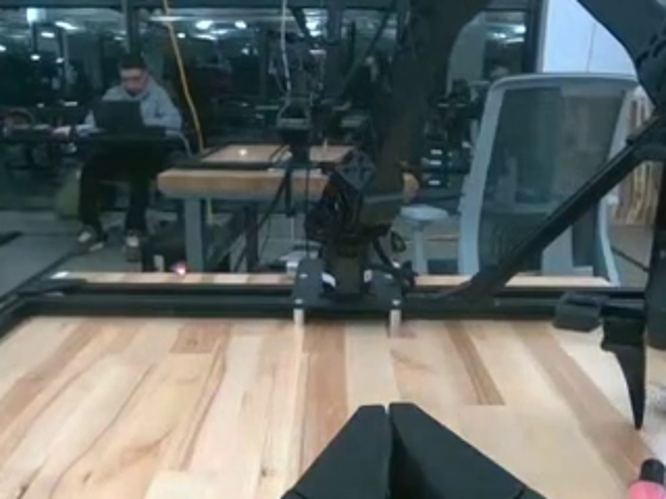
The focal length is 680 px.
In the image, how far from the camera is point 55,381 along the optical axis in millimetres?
587

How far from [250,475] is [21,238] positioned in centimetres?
434.7

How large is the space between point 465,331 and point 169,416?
0.34 metres

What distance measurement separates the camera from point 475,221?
1.76 m

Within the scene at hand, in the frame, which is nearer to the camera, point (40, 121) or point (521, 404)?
point (521, 404)

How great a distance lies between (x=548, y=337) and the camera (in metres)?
0.71

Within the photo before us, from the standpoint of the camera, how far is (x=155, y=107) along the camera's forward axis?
3592 millimetres

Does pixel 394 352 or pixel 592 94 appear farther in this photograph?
pixel 592 94

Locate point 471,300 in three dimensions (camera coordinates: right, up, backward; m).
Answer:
(0.157, -0.059, -0.764)

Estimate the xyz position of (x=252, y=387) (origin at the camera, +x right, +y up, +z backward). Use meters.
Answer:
(-0.070, -0.121, -0.581)

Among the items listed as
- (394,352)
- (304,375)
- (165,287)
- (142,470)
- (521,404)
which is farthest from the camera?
(165,287)

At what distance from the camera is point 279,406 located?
54.6 centimetres

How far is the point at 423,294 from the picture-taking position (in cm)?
77.1

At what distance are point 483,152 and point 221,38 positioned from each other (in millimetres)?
2792

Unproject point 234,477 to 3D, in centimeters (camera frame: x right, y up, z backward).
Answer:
(-6.7, -15.4, -44.4)

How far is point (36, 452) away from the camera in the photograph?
0.47 m

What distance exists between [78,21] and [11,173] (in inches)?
40.09

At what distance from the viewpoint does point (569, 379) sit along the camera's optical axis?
607mm

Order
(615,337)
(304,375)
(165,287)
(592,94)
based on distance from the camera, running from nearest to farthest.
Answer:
1. (615,337)
2. (304,375)
3. (165,287)
4. (592,94)

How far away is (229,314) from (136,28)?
378.9 cm

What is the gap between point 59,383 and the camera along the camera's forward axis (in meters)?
0.58

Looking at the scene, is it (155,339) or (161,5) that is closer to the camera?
(155,339)

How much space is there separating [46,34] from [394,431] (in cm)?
454.5
